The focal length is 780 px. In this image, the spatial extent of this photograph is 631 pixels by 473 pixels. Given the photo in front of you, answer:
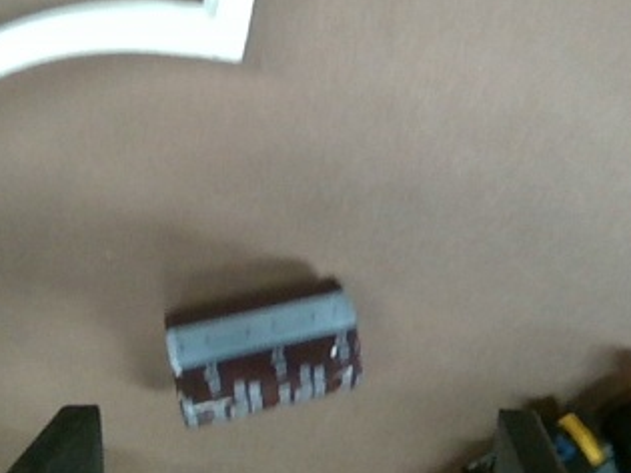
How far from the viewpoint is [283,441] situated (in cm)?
22.6

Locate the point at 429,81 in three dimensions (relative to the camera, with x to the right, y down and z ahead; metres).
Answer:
(0.031, -0.042, 0.204)

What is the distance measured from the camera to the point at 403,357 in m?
0.23

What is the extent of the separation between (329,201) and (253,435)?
0.229 feet

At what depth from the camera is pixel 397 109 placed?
20.4 centimetres

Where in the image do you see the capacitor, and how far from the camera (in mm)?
(267,351), 189 mm

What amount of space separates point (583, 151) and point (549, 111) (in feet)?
0.06

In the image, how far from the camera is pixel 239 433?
222 millimetres

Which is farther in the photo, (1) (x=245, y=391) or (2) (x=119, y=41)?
(1) (x=245, y=391)

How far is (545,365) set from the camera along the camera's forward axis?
0.783 ft

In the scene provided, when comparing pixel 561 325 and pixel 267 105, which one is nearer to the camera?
pixel 267 105

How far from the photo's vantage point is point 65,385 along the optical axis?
0.675 ft

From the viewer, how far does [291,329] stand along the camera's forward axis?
0.19 metres

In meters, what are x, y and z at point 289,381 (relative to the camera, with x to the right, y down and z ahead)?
(-0.006, 0.035, 0.195)

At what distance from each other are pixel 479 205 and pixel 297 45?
0.07 m

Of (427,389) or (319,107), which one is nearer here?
(319,107)

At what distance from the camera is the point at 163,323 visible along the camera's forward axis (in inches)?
8.16

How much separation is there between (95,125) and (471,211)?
10.4 cm
